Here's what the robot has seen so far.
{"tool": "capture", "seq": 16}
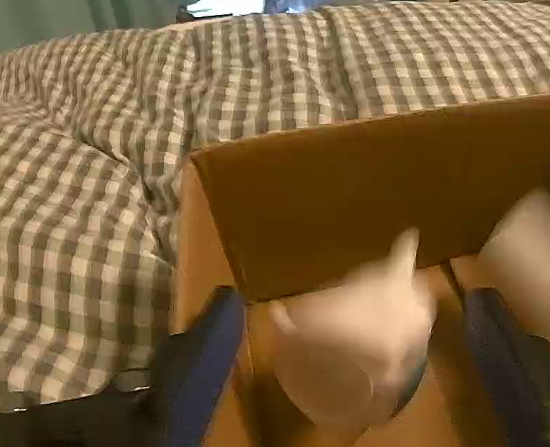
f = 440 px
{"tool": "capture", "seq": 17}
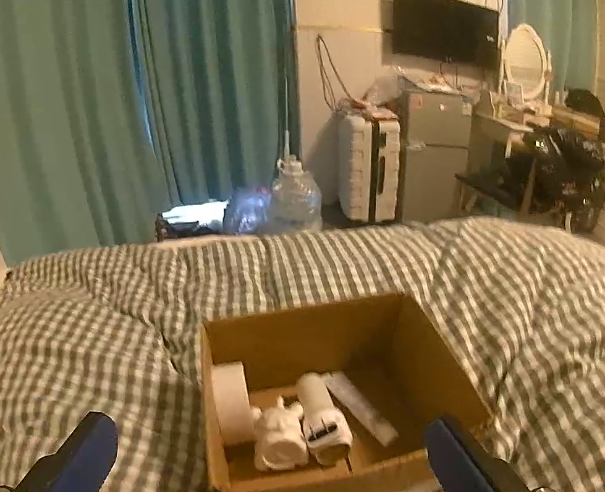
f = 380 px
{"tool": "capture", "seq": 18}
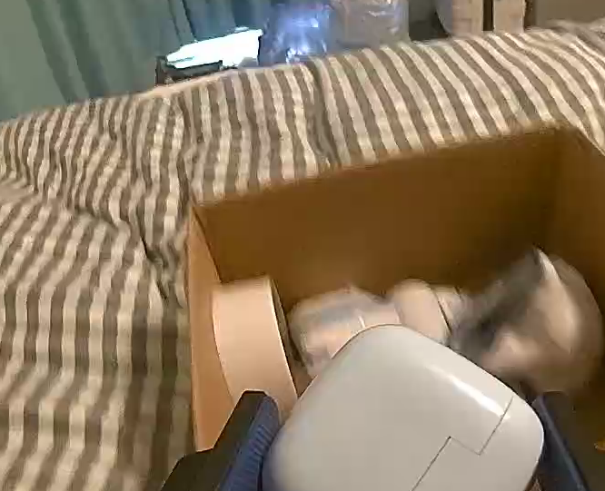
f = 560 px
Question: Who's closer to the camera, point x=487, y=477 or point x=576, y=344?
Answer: point x=487, y=477

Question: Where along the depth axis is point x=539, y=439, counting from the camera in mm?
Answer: 94 mm

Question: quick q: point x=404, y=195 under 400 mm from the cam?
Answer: yes

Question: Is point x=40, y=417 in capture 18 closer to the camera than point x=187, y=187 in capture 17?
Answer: yes

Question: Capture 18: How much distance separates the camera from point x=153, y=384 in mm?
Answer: 309 mm

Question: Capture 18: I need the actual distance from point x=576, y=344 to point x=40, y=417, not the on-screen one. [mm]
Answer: 282 mm

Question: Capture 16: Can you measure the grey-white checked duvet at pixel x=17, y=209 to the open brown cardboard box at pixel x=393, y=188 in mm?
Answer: 224 mm

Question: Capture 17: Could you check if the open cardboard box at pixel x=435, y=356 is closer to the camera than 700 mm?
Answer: yes

